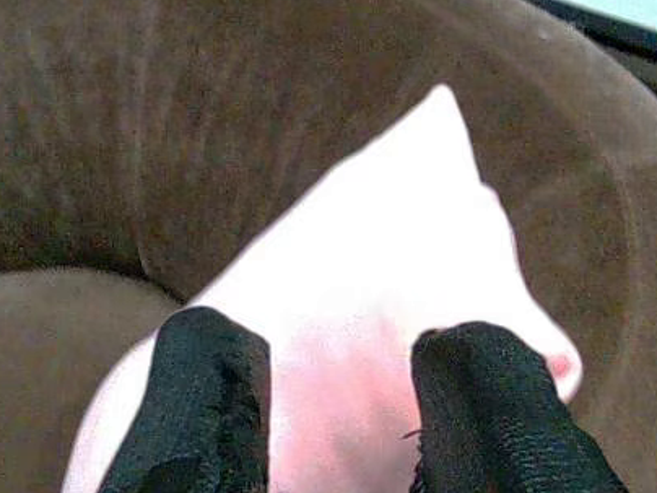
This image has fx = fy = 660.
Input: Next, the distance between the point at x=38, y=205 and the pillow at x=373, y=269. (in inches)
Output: About 19.5 inches
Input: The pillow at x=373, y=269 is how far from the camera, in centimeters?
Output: About 32.0 centimeters
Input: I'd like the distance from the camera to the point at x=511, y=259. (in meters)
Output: About 0.306 meters
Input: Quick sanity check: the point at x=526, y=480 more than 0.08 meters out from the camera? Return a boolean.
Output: False
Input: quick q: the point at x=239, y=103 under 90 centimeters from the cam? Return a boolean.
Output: True
